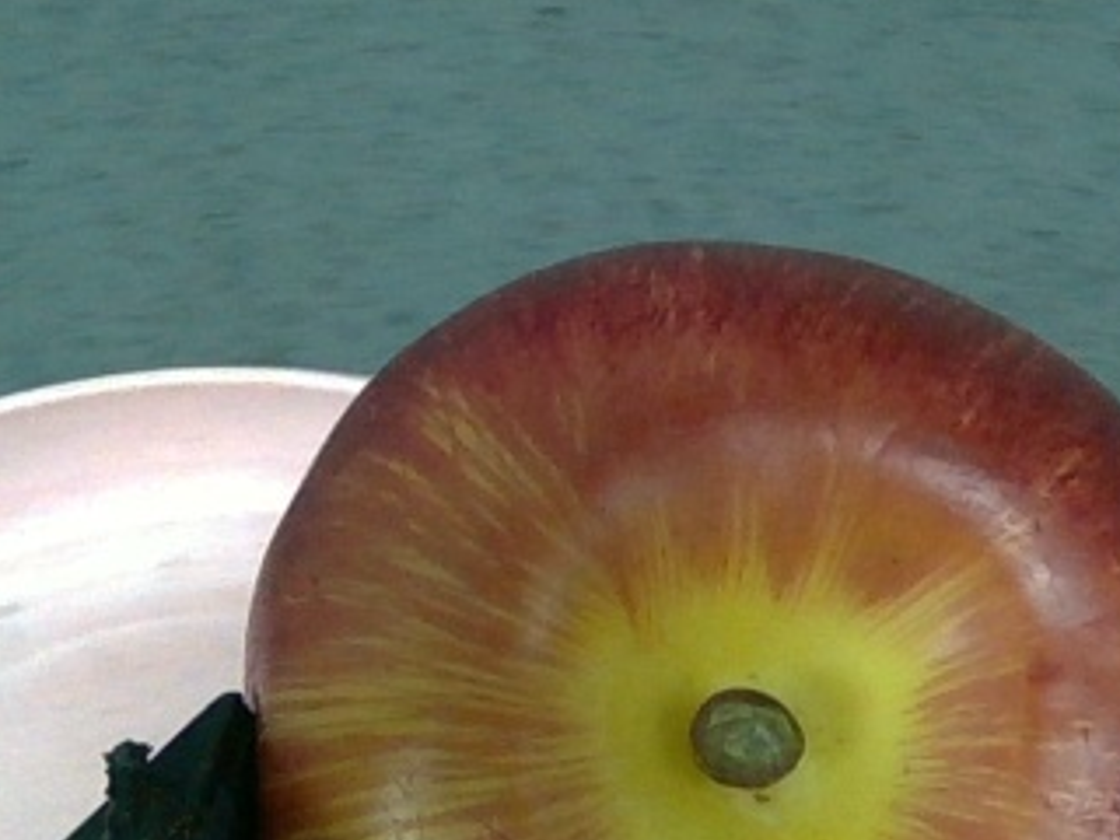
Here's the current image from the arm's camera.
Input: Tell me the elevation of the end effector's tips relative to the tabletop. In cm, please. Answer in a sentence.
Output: The tips are 12 cm up.
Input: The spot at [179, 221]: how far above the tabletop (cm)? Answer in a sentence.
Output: It's 0 cm up.
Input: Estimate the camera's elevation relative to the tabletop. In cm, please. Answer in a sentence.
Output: The camera is at 22 cm.
